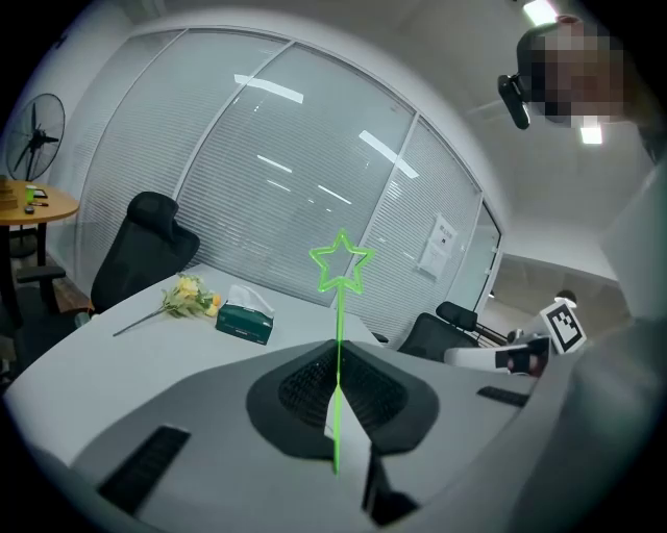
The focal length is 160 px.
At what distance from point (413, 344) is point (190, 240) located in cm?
151.2

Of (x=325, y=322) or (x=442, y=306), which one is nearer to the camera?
(x=325, y=322)

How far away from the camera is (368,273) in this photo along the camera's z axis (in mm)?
1005

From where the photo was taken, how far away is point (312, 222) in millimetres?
835

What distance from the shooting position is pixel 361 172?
85.2cm

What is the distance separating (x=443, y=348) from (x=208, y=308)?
1349 mm

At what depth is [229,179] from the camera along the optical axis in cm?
66.0

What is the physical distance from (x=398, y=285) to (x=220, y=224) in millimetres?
1193

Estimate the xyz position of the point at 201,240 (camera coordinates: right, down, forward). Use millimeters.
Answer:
(-703, -133, 678)

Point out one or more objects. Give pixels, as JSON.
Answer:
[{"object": "star stick", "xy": [340, 312]}]

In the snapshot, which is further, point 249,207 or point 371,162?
point 371,162

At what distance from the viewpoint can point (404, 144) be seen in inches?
34.90

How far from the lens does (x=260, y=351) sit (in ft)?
1.25

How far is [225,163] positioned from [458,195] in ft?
5.77

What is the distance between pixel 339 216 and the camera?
871mm

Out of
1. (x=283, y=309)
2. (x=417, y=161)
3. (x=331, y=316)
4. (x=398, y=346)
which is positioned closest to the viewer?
(x=283, y=309)

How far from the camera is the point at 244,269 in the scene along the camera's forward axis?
777 millimetres

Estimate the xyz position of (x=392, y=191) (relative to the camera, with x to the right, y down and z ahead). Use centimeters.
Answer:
(37.2, -49.1, 93.6)
